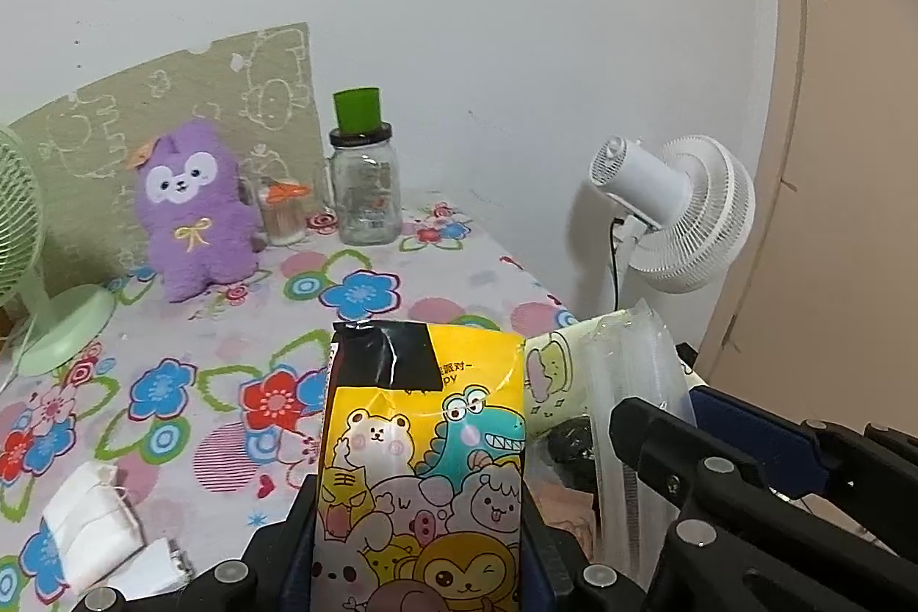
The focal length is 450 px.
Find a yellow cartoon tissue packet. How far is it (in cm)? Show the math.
Pixel: (416, 544)
Edges: (320, 473), (521, 479)
Apparent size = sqrt((521 - 320)^2 + (479 - 473)^2) = 201 px
True size ≈ 4.5 cm
Distance = focal length * true size / apparent size = 450 * 4.5 / 201 = 10.1 cm
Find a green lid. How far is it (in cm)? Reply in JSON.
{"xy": [359, 106], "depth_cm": 42.5}
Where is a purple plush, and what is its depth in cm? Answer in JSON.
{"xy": [200, 229], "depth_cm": 45.1}
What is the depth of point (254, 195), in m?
0.525
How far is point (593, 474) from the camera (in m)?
0.247
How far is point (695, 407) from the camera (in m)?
0.126
